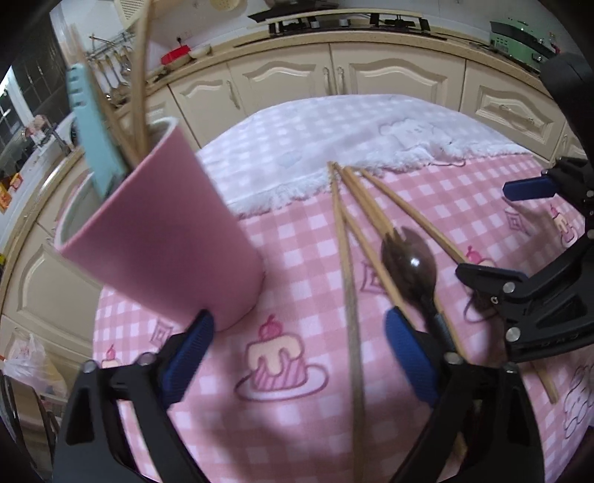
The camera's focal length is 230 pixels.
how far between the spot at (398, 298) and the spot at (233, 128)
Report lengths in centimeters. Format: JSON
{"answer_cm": 30.4}
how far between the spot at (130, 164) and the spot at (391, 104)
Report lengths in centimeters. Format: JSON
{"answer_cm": 31.0}
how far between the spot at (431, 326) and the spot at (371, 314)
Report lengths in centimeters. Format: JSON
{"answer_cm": 3.7}
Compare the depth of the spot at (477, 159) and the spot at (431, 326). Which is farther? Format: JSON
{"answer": "spot at (477, 159)"}
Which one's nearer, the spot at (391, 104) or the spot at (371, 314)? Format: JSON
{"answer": "spot at (371, 314)"}
